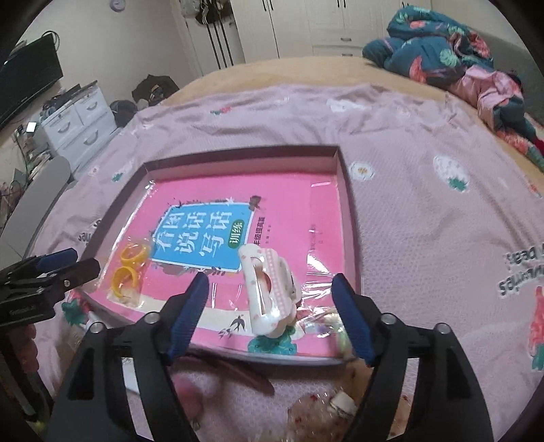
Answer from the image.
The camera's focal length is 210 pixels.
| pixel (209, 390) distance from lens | 4.7 inches |
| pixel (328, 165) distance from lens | 9.8 inches |
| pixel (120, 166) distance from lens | 14.5 inches |
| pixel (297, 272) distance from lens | 7.0 inches |
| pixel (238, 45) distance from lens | 83.5 inches |
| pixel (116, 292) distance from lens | 6.8 inches |
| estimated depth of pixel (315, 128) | 12.3 inches |
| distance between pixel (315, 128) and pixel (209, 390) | 14.4 inches |
